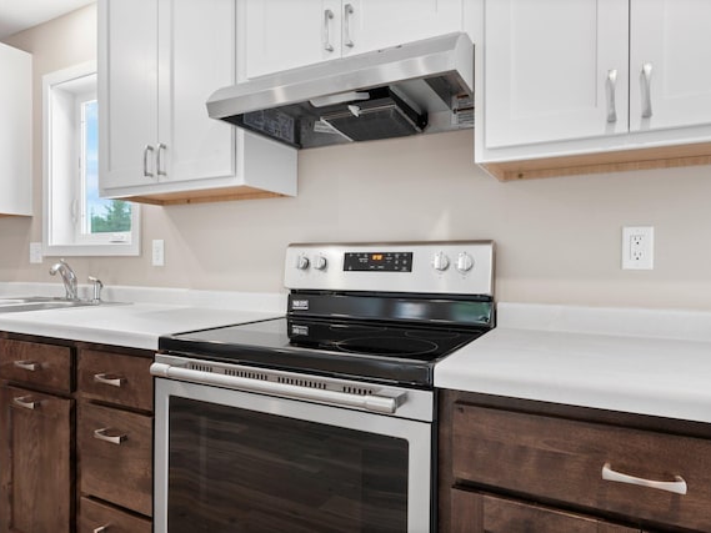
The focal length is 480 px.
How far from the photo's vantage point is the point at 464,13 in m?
1.28

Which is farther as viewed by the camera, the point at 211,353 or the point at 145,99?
the point at 145,99

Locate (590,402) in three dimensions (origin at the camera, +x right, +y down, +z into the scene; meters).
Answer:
(0.41, 0.24, 0.82)

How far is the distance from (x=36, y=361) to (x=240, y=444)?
864mm

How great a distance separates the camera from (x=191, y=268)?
2.18 metres

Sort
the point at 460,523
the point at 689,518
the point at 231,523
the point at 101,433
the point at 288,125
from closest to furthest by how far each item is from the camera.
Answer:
the point at 689,518 < the point at 460,523 < the point at 231,523 < the point at 101,433 < the point at 288,125

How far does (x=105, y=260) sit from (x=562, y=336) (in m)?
2.19

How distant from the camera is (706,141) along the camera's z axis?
104 cm

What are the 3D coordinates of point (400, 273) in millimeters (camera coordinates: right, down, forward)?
(151, 25, 1591)

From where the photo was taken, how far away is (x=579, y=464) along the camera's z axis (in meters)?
0.83

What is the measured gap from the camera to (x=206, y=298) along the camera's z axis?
2091 mm

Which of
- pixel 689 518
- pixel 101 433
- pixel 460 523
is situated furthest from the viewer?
pixel 101 433

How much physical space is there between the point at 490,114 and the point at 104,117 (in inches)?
61.3

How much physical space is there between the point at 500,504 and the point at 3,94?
123 inches

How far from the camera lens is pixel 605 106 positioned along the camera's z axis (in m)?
1.11

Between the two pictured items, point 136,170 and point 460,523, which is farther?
point 136,170

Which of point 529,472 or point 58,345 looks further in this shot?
point 58,345

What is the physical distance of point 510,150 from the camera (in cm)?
122

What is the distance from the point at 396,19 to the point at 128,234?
180cm

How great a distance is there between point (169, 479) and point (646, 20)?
5.40ft

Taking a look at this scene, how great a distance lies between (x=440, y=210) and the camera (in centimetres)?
163

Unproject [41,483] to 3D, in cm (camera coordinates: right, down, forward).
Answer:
(-101, 70, 157)

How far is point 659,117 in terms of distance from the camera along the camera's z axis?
1056 mm
